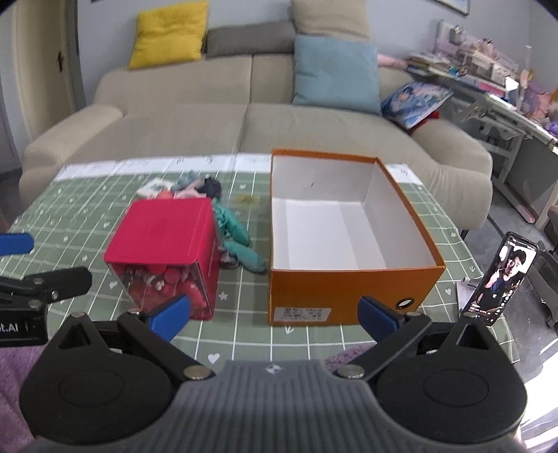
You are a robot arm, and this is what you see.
1. Distance of the red-lidded box located at (161, 229) from the lens?
a) 0.285 m
b) 0.464 m
c) 0.175 m
a
2. Is the teal plush located at (235, 231) more than 0.8 m from where the picture was taken?
a) Yes
b) No
b
3. Determine whether the spot at (207, 140) is located at a distance greater than 1 m from the camera.
a) No
b) Yes
a
4. How far apart are the stand located at (464, 294) and the red-lidded box located at (161, 229) in real space, point to point?
a) 0.108 m
b) 0.227 m
c) 0.477 m
c
